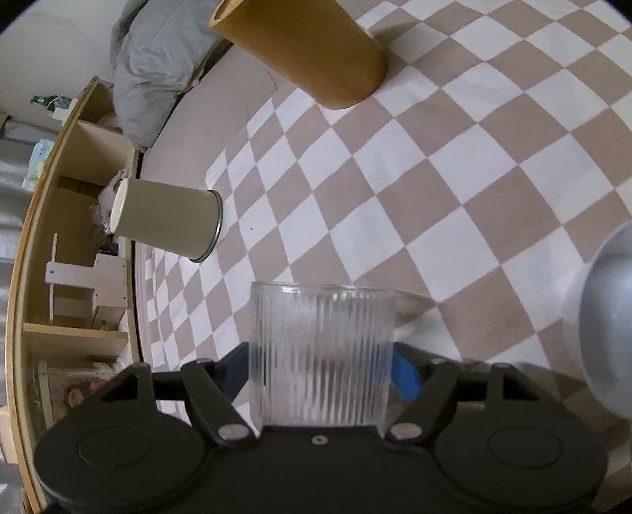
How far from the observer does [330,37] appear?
0.470ft

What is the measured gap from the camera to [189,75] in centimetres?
59.9

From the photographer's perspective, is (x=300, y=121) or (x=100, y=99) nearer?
(x=300, y=121)

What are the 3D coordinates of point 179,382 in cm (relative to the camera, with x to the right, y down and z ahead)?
(-4.6, 3.5, 8.3)

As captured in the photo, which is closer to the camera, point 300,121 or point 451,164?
point 451,164

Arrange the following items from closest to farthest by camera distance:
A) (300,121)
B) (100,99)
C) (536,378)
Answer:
(536,378) → (300,121) → (100,99)

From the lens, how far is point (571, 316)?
0.10 meters

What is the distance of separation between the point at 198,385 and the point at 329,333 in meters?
0.05

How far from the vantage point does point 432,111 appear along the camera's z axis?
0.16 m

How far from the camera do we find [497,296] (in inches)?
5.01

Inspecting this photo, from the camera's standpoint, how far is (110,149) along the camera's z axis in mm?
758

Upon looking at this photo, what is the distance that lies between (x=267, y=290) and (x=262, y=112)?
23.6 centimetres

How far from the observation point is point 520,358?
11.6 centimetres

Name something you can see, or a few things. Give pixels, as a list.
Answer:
- grey metal cup (603, 327)
- glass (321, 356)

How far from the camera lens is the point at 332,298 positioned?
112mm

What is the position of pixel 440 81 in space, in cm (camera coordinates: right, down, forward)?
(7.9, -12.9, 15.4)

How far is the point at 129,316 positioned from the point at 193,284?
0.37m

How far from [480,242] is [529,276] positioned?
0.103 ft
